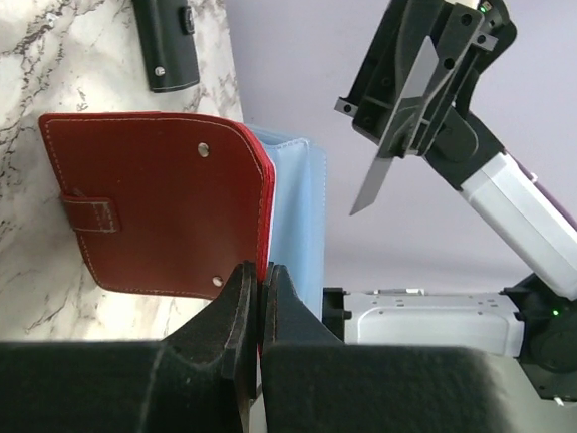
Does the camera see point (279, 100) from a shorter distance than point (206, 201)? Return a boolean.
False
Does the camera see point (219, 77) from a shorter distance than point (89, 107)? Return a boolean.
False
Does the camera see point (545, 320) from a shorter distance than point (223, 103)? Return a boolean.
True
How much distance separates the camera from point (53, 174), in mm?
198
